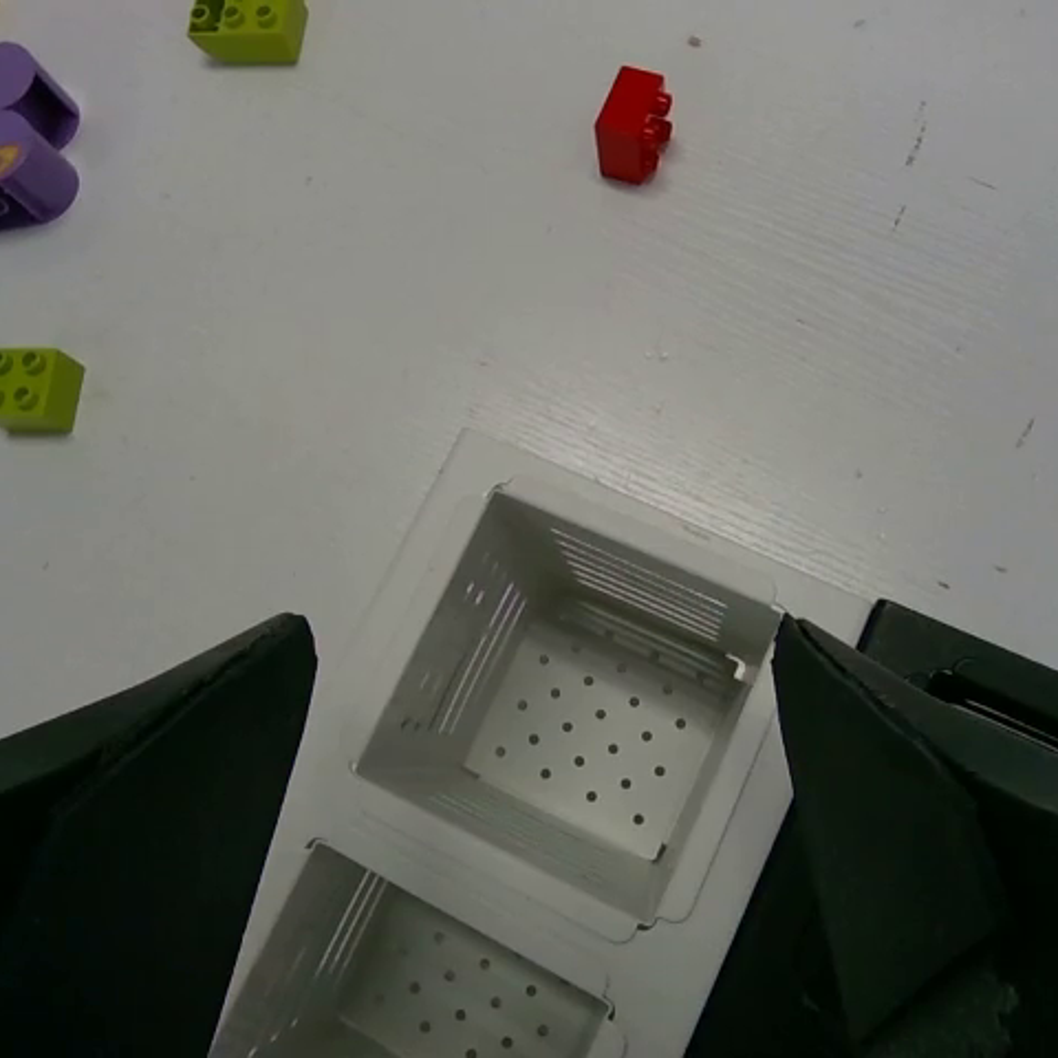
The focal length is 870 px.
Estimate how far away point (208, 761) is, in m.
0.108
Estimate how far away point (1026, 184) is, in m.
0.357
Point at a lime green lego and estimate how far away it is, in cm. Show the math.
Position in the image: (31, 386)
Edges: (30, 349), (30, 430)
Apparent span = 430 − 349 = 81 px
True span ≈ 3.5 cm
Distance from the camera = focal length × true span / apparent span = 870 × 3.5 / 81 = 37.6 cm
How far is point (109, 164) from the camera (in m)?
0.413
